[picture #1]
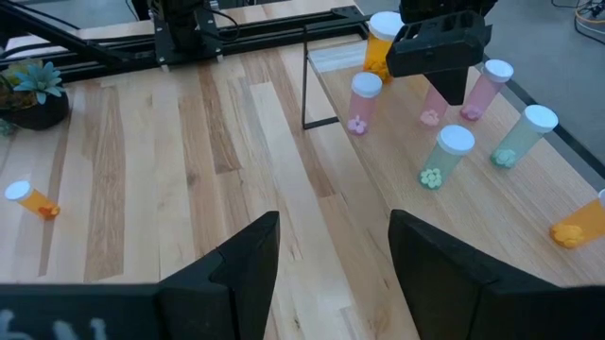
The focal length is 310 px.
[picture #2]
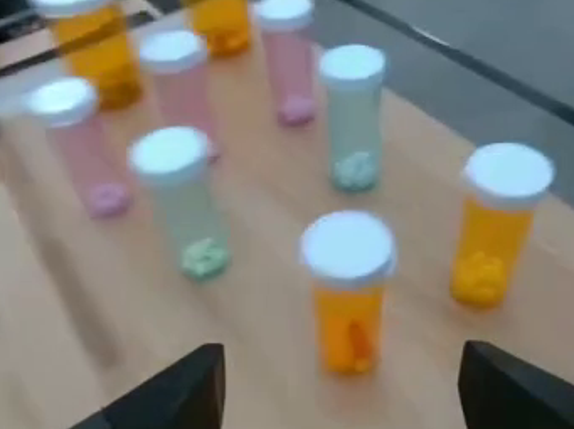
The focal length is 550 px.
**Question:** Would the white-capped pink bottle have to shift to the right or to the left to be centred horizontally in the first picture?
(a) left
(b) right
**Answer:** (a) left

